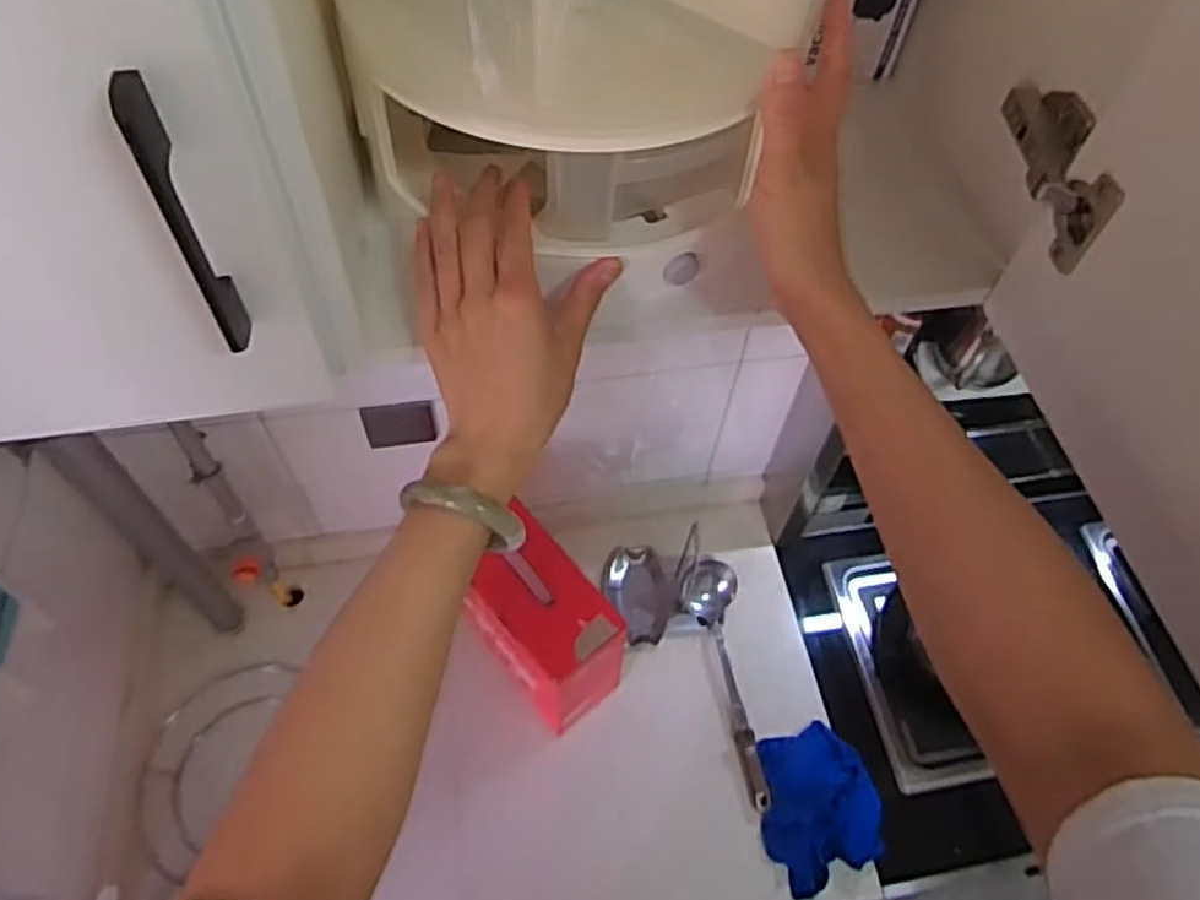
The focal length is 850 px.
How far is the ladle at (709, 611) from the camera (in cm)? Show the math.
Edges: (715, 558), (755, 810)
Actual size ≈ 36.6 cm
Size in the image = sqrt((755 - 715)^2 + (810 - 558)^2) = 255 px
Distance = focal length * actual size / size in the image = 850 * 36.6 / 255 = 122.0 cm
